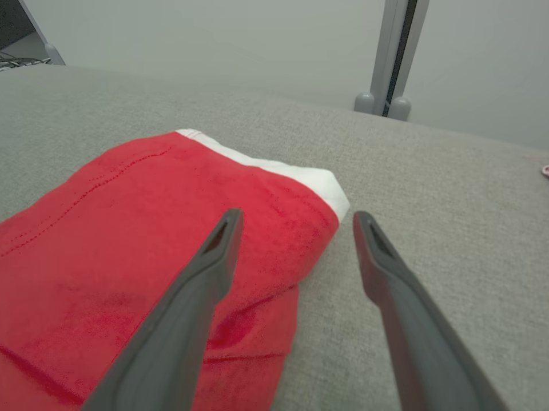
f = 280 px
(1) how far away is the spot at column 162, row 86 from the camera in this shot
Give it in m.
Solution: Depth: 0.373 meters.
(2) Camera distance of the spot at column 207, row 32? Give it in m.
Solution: 0.607 meters or so.
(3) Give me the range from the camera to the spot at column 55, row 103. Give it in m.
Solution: 0.349 meters or so.
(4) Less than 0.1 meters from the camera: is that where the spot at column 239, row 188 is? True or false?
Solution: False.
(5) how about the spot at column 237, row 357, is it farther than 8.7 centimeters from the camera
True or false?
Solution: True.
